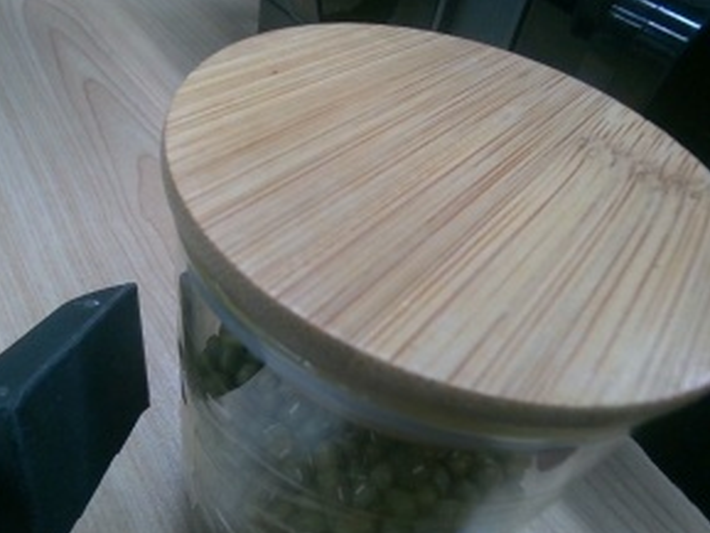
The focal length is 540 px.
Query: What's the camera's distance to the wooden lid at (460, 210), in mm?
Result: 56
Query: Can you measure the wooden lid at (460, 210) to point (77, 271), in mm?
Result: 137
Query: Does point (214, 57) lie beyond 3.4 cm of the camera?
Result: Yes.
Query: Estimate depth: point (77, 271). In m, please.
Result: 0.155
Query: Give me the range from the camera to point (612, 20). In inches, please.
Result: 4.2
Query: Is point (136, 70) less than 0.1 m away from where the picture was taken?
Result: No.
